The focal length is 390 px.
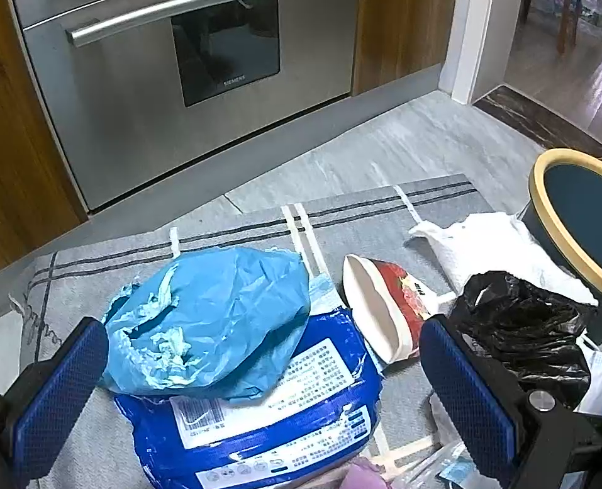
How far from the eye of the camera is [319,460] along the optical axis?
0.708ft

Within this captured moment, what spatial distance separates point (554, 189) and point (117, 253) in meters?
0.569

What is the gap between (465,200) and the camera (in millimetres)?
420

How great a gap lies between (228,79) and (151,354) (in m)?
0.515

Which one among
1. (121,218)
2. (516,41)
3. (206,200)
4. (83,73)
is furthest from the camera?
(516,41)

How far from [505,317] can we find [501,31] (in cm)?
106.9

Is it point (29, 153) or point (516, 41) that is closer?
point (29, 153)

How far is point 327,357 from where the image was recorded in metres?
0.250

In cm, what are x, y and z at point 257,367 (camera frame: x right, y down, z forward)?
(-2.4, 7.3, 21.8)

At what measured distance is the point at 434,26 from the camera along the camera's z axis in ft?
2.859

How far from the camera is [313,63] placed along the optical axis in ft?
2.245

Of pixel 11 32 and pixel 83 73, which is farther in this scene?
pixel 83 73

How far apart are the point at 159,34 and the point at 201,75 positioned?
10.6cm

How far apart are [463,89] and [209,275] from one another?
1.040 metres

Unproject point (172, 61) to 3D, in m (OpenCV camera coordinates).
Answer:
(-0.182, -0.262, 0.491)

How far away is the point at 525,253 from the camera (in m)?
0.363

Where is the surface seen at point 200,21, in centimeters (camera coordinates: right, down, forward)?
(-13.9, -31.9, 47.5)

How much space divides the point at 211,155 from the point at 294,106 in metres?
0.198

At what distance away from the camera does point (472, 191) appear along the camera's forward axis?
431 millimetres

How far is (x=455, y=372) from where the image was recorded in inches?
3.57

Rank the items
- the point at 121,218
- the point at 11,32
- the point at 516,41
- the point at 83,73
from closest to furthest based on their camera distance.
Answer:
the point at 11,32 < the point at 83,73 < the point at 121,218 < the point at 516,41

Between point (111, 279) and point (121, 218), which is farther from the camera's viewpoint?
point (121, 218)

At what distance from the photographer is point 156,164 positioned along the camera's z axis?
1.941ft
